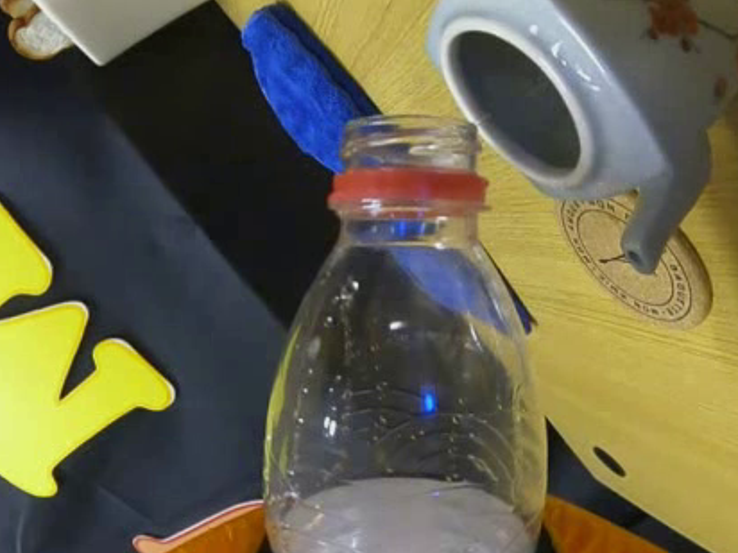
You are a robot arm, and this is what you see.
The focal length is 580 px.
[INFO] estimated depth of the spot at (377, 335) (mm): 91
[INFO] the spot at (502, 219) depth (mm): 357
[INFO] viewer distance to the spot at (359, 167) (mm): 97
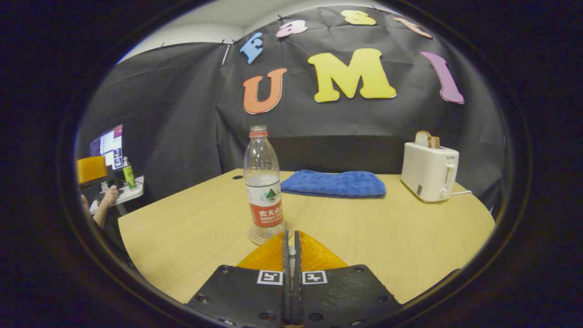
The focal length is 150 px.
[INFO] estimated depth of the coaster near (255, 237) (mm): 254
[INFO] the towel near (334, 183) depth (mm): 474
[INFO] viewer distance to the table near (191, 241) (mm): 221
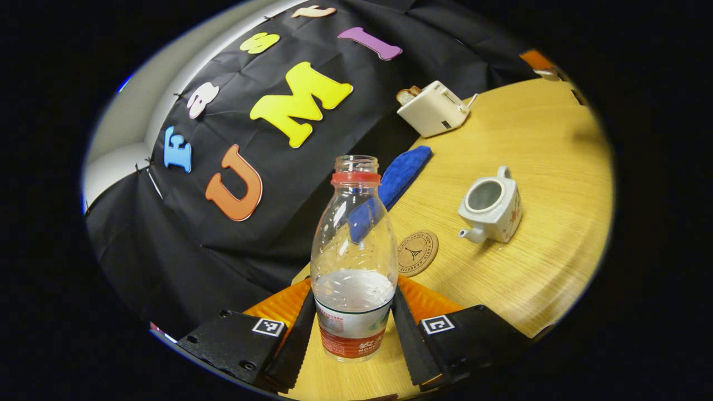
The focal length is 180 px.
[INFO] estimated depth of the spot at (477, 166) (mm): 270
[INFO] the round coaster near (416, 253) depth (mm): 245
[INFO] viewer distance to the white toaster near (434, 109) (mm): 381
